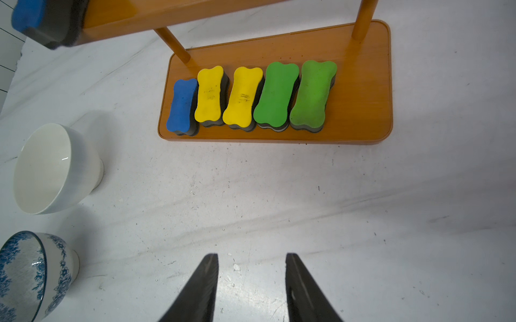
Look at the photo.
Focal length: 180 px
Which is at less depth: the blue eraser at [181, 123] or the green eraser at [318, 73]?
The green eraser
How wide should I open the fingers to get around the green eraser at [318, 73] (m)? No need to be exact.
0.03 meters
